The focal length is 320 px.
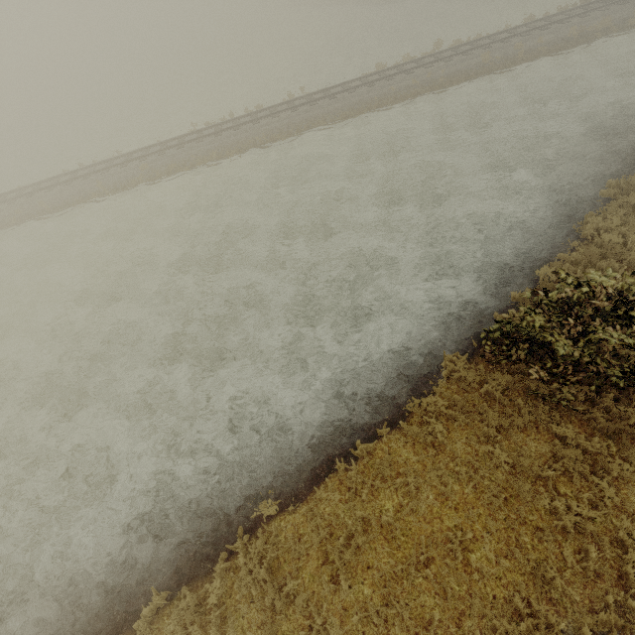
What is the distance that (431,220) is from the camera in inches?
521

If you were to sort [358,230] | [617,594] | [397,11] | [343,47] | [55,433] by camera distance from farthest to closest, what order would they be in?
[397,11] > [343,47] > [358,230] > [55,433] > [617,594]

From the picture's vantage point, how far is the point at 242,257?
47.6 feet

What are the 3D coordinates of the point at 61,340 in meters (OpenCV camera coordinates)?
(-11.03, 1.00, 13.65)

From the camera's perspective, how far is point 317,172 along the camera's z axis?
59.6 feet

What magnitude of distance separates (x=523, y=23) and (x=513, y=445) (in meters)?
33.8

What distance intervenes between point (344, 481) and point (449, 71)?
26221mm

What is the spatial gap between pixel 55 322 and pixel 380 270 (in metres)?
14.8

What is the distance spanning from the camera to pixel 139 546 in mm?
7730

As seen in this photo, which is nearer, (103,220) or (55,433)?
(55,433)

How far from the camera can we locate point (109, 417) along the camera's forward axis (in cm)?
1054

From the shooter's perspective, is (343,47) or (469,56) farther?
(343,47)

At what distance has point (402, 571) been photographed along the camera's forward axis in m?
6.32

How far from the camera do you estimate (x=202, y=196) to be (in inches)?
762

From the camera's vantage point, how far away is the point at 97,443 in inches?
394

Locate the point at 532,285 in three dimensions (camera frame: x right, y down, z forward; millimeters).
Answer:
(6734, -1011, 9953)

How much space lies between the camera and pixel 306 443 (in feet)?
27.7

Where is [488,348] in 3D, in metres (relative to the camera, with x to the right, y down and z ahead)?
(4.22, 0.77, 7.82)

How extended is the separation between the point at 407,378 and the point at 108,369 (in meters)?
10.8

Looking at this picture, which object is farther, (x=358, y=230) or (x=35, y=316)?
(x=35, y=316)

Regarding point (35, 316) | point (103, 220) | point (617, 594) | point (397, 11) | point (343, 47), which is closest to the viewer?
point (617, 594)

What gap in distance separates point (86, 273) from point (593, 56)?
108 ft

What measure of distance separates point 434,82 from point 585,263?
720 inches
